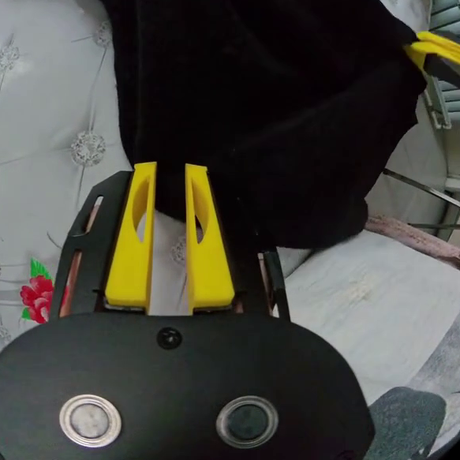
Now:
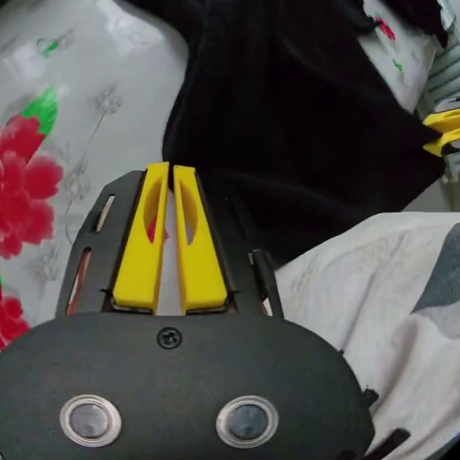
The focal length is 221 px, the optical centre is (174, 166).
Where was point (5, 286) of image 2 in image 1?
out of view
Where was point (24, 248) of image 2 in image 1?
out of view
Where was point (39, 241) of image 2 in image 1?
out of view
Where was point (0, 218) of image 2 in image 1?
out of view
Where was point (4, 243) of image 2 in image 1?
out of view
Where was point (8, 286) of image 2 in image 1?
out of view
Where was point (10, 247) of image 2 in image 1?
out of view
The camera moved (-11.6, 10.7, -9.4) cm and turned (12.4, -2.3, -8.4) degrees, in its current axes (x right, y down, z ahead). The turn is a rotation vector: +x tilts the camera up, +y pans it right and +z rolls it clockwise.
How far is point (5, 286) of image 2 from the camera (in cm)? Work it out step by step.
Same point in image 1: out of view, so can't triangulate
Estimated depth ≈ 25.2 cm
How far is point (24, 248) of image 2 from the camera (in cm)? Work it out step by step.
Same point in image 1: out of view, so can't triangulate
Estimated depth ≈ 26.4 cm
